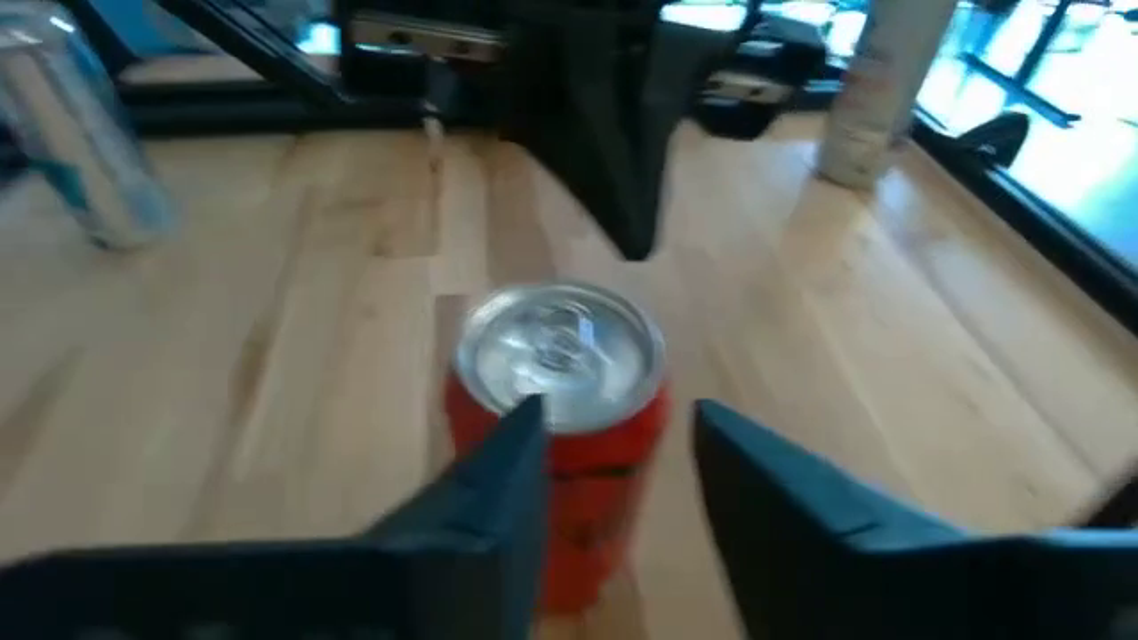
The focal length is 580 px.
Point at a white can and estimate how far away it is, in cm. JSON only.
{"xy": [918, 34], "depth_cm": 36.8}
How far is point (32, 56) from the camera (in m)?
0.297
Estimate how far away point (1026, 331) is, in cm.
34.3
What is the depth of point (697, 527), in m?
0.252
